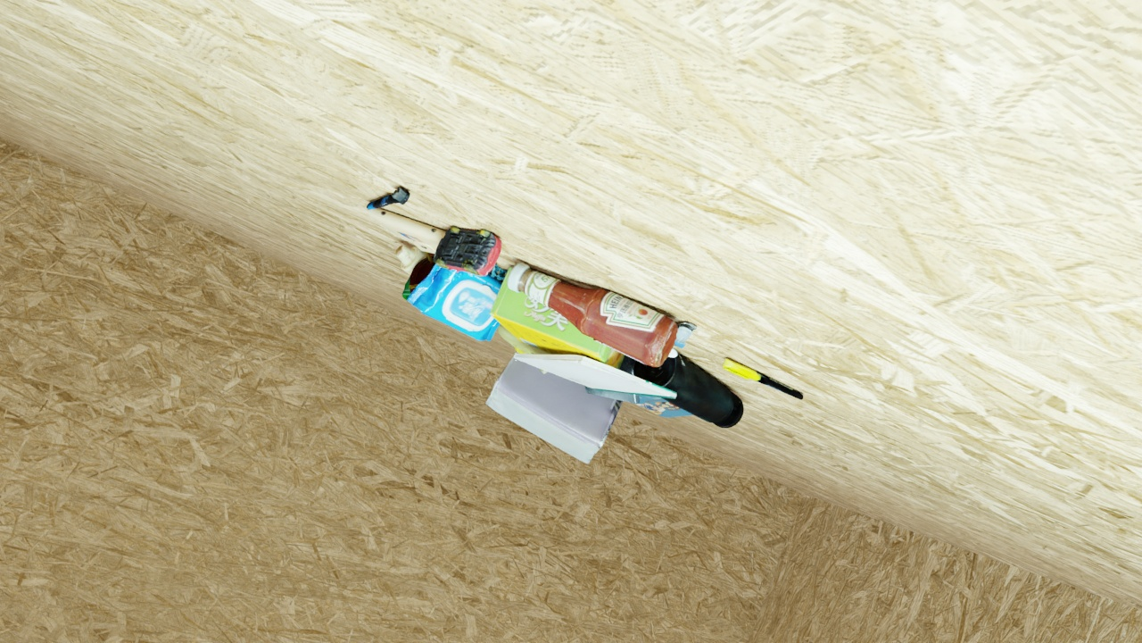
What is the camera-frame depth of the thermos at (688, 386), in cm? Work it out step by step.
Opposite edges: (634, 362), (729, 427)
Physical size across the view ≈ 17.3 cm
Apparent size = √((729 - 634)² + (427 - 362)²) = 115 px
Focal length ≈ 820 px
Depth = focal length · physical size / apparent size = 820 · 17.3 / 115 = 123.4 cm
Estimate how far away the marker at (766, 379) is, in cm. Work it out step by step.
Opposite edges: (723, 362), (803, 397)
Physical size across the view ≈ 11.2 cm
Apparent size = √((803 - 723)² + (397 - 362)²) = 87 px
Depth = focal length · physical size / apparent size = 820 · 11.2 / 87 = 105.6 cm
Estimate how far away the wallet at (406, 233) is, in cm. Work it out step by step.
Opposite edges: (367, 210), (443, 236)
Physical size across the view ≈ 10.2 cm
Apparent size = √((443 - 367)² + (236 - 210)²) = 80 px
Depth = focal length · physical size / apparent size = 820 · 10.2 / 80 = 104.5 cm
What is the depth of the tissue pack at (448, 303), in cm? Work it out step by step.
Opposite edges: (415, 287), (498, 326)
Physical size across the view ≈ 12.6 cm
Apparent size = √((498 - 415)² + (326 - 287)²) = 92 px
Depth = focal length · physical size / apparent size = 820 · 12.6 / 92 = 112.3 cm
